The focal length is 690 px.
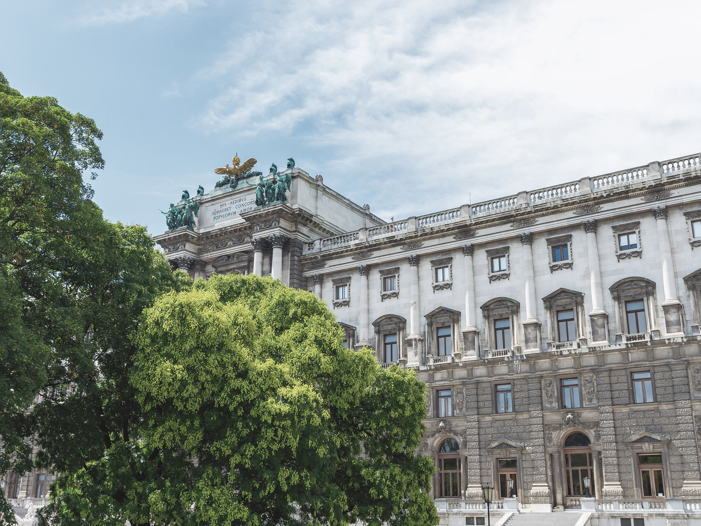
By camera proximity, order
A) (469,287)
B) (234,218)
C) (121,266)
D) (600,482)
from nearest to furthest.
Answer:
(121,266) → (600,482) → (469,287) → (234,218)

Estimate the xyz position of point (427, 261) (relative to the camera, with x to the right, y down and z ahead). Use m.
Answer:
(5.37, -0.14, 48.71)

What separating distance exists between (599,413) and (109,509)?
2691cm

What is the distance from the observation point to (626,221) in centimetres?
4167

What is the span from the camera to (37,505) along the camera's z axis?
164ft

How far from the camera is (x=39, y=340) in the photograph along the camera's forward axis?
22.1 m

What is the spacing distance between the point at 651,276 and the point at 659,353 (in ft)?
15.3

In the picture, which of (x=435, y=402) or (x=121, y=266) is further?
(x=435, y=402)

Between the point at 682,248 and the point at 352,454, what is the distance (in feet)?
75.3

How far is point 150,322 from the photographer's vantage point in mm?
24706

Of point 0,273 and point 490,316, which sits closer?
point 0,273

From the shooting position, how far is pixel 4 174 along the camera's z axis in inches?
915

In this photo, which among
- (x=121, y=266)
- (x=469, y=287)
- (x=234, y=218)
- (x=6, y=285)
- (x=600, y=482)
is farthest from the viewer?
(x=234, y=218)

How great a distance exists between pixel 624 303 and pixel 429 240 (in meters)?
13.8

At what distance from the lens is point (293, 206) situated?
54656 mm

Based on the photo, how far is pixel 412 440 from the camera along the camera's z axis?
29.5m

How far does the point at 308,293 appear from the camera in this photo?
30.6 m

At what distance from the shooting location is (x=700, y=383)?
3646cm

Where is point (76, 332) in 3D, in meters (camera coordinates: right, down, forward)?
(-9.43, 2.39, 23.54)

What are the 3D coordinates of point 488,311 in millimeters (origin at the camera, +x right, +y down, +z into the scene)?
(8901, 3116, 44982)

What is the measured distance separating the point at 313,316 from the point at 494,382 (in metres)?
18.0

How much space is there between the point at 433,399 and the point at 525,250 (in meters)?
11.3

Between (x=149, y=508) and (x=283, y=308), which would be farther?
(x=283, y=308)
